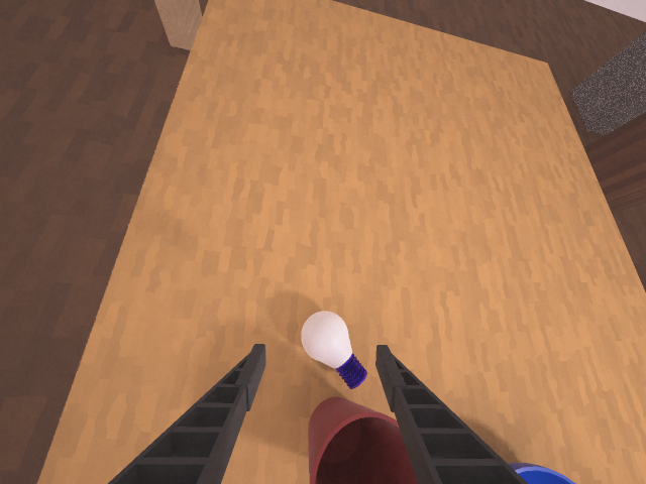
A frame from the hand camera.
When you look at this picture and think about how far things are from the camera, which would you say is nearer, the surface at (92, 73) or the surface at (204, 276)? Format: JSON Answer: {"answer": "surface at (204, 276)"}
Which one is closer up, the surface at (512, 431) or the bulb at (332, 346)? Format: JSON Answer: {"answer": "bulb at (332, 346)"}
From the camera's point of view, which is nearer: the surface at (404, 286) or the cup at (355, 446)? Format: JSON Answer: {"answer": "cup at (355, 446)"}
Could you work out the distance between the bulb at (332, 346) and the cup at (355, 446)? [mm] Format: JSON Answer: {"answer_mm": 115}
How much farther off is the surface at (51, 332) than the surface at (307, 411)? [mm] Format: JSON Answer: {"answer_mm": 635}
